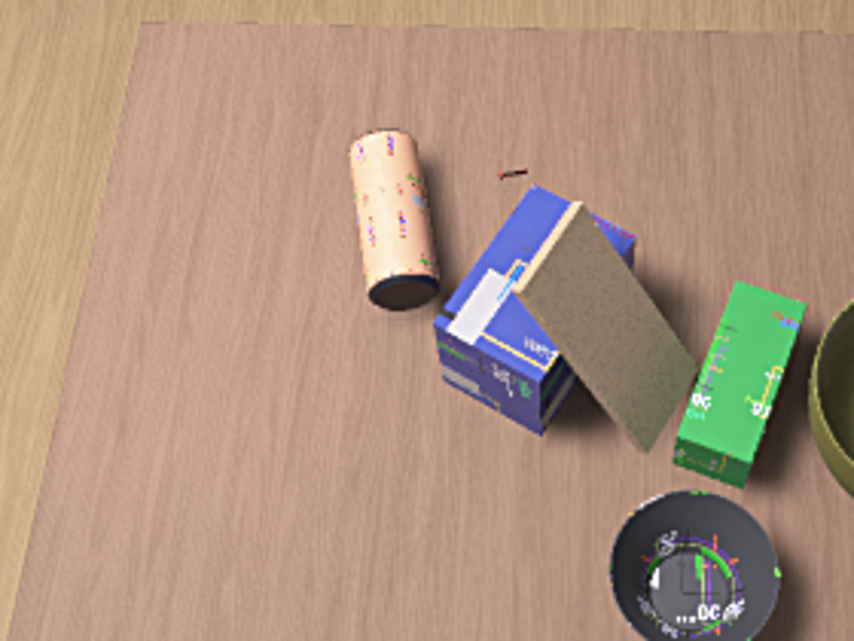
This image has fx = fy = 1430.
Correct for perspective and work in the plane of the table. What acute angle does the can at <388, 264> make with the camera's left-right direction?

~82°

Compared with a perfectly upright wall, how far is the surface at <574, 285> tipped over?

~34°

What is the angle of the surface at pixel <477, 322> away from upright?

~89°

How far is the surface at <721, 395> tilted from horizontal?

~0°

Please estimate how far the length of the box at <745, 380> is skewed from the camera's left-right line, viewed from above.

~66°

